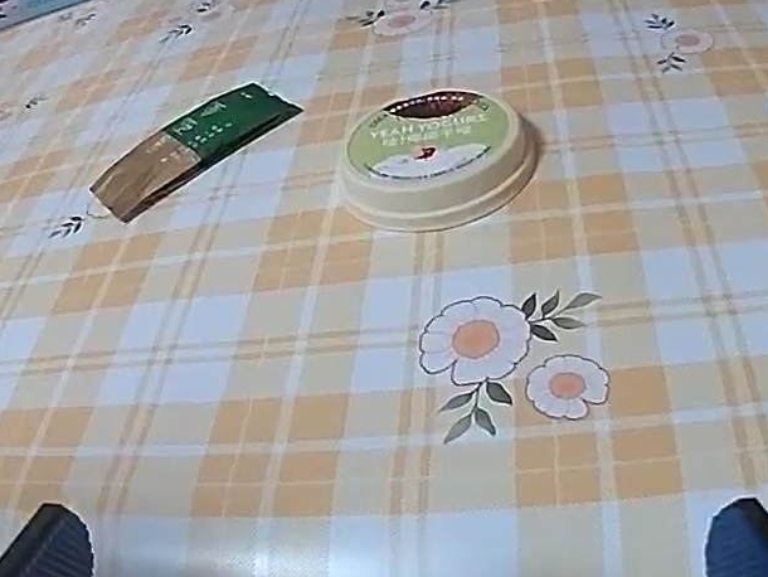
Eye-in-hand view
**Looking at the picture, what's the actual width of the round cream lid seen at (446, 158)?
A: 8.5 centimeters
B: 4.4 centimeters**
A: 8.5 centimeters

